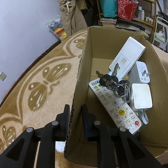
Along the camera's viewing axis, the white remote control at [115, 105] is 0.143 m out.
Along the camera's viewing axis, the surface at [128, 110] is 0.130 m out.
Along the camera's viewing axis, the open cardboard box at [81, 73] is 0.104 m out.
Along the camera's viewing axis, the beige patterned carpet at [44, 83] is 0.253 m out.
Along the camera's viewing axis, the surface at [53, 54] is 0.343 m out.
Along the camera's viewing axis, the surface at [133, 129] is 0.104 m out.
